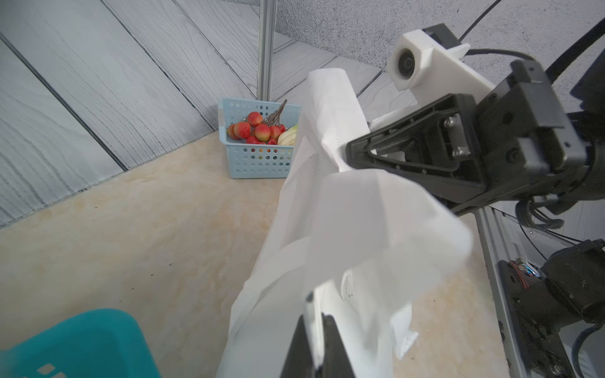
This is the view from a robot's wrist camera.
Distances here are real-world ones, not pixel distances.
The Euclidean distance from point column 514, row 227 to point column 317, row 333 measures 27.7 in.
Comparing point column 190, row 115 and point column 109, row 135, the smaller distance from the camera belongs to point column 109, row 135.
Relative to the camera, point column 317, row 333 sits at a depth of 2.8 in.
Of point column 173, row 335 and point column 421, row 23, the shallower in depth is point column 173, row 335.
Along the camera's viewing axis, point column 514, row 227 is 21.2 in out.
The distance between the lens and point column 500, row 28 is 16.9 in.
